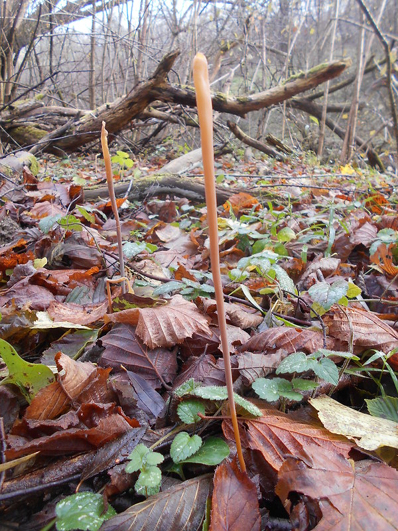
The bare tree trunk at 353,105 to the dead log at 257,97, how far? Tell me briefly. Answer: Straight line: 0.84 m.
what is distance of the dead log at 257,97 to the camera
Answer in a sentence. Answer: It's roughly 2.02 m from the lens.
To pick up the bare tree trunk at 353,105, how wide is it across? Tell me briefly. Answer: 0.04 m, roughly.
